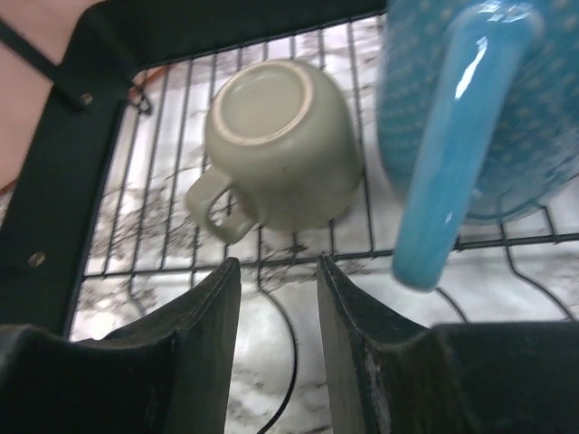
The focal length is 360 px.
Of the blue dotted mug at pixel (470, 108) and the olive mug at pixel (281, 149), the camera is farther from the olive mug.
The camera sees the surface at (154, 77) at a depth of 27.3 cm.
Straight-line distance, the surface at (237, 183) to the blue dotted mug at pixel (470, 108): 8.7 cm.
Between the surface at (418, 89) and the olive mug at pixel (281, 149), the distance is 5.0 cm.
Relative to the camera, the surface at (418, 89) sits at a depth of 9.6 cm.
